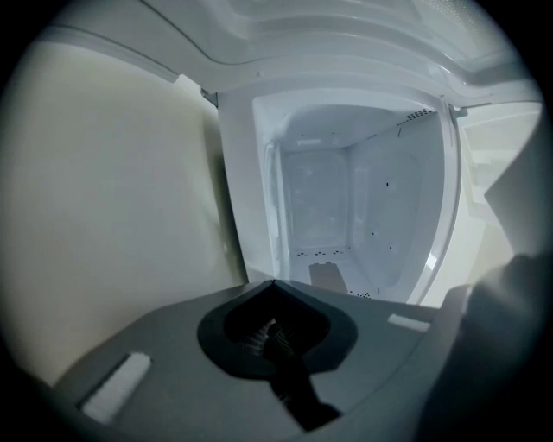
(1) please estimate depth for the point at (320, 237)
Roughly is fine. Tell me briefly.
Solution: I'd say 339 mm.
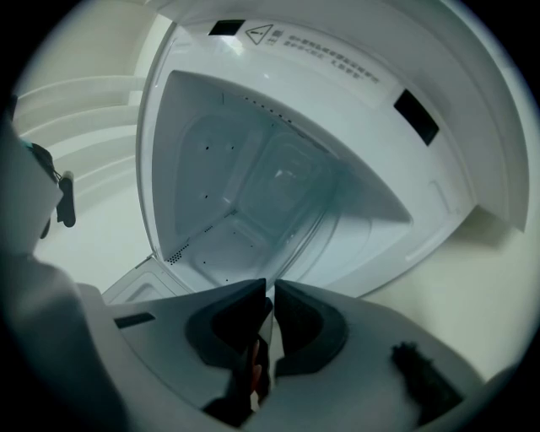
(2) please estimate depth for the point at (162, 289)
Roughly is fine. Tell me briefly.
Solution: I'd say 183 mm.
